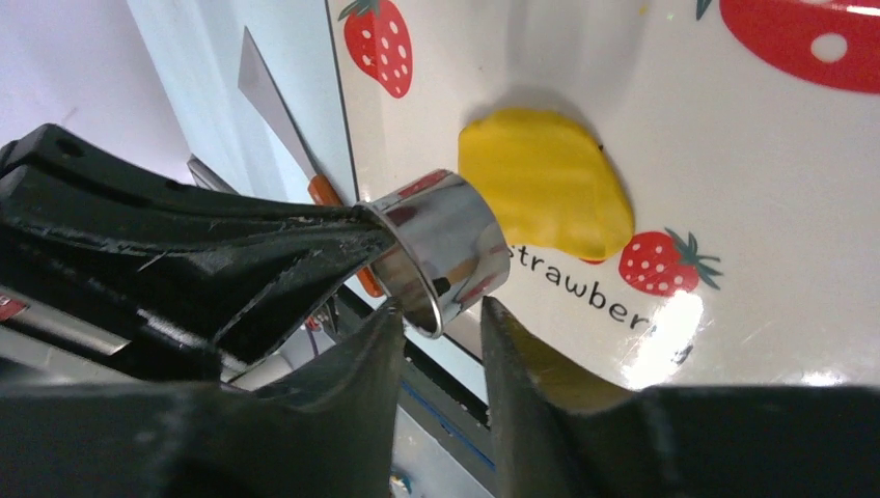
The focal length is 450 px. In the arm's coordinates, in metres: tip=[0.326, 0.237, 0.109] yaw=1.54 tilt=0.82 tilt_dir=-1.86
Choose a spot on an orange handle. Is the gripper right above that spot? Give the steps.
Orange handle: pixel (322, 191)
Going straight down, the gripper lands at: (465, 285)
Gap right in the image ≈ -0.233 m
Gap up in the image ≈ -0.099 m (measured parallel to the ground, though from here the point appears above the landing spot)
Image right, in the arm's axes = (cos(yaw), sin(yaw)) = (cos(1.54), sin(1.54)) = (0.031, 1.000)
Image up, in the arm's axes = (-sin(yaw), cos(yaw)) = (-1.000, 0.031)
Move = gap right * image right + gap up * image up = -0.233 * (0.031, 1.000) + (-0.099) * (-1.000, 0.031) = (0.092, -0.236) m
New position = tip + move = (0.326, 0.237) + (0.092, -0.236) = (0.418, 0.001) m
Length of the move = sqrt(0.092^2 + (-0.236)^2) = 0.253 m
Lined up (within 0.02 m)? 0.253 >= 0.02, so no
